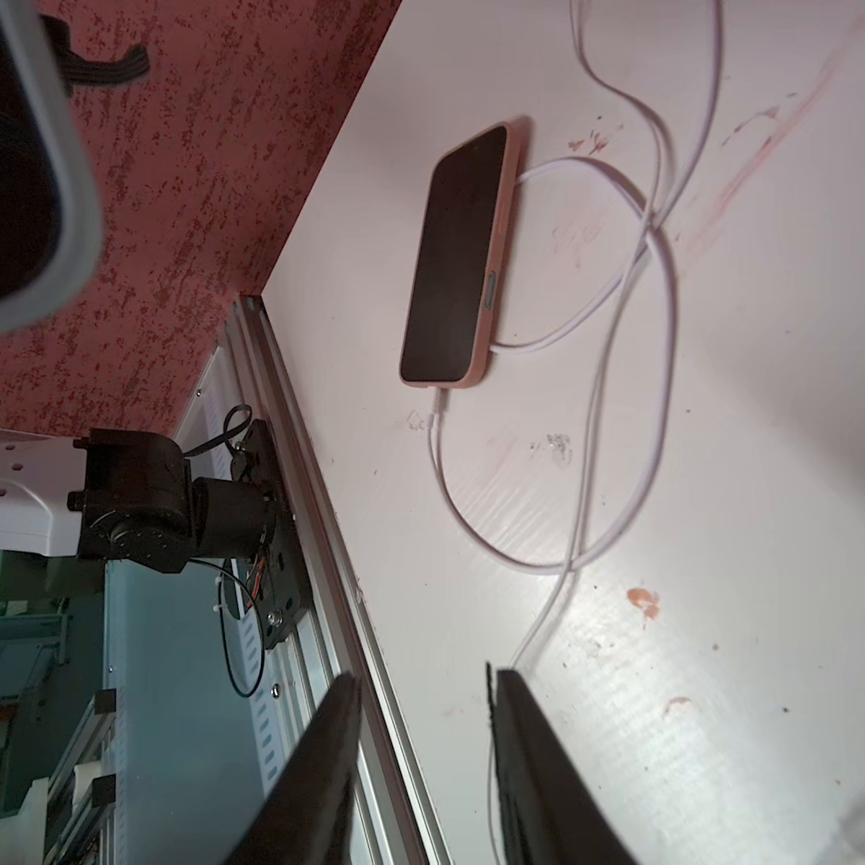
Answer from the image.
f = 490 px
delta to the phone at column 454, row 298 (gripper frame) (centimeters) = right 2, then up 2, then forward 23
